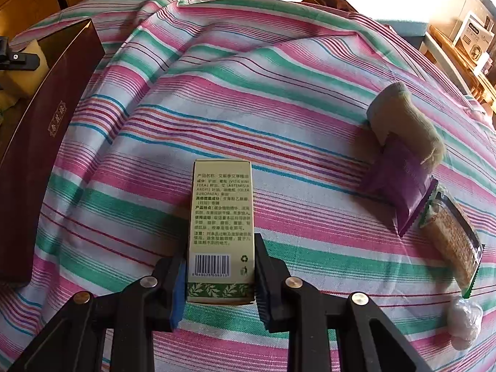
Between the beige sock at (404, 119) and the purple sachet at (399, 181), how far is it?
about 2.1 inches
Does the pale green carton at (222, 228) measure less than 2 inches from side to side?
yes
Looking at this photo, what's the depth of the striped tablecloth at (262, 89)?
about 7.3 inches
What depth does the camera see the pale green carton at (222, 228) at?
about 4.1 inches
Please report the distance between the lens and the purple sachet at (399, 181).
about 4.7 inches
